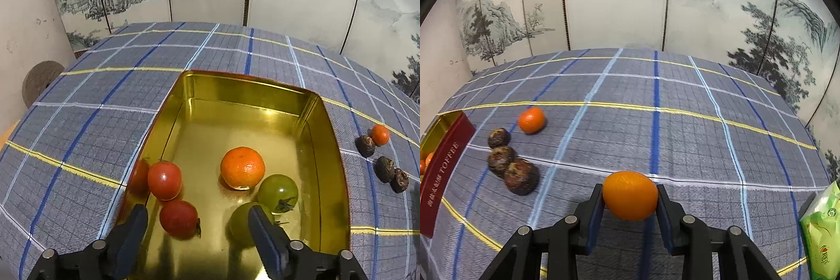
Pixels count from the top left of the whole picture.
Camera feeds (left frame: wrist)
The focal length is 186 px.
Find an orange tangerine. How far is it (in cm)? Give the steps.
Pixel: (243, 167)
Edge pixels: (220, 168), (265, 168)
Apparent size = 265 − 220 = 45 px
Actual size ≈ 4.0 cm
Distance from the camera = focal length × actual size / apparent size = 186 × 4.0 / 45 = 16.5 cm
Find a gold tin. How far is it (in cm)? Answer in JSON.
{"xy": [329, 166], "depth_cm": 15.3}
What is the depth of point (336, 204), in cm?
12.8
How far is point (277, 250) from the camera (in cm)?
7.1
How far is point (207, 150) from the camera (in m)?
0.202
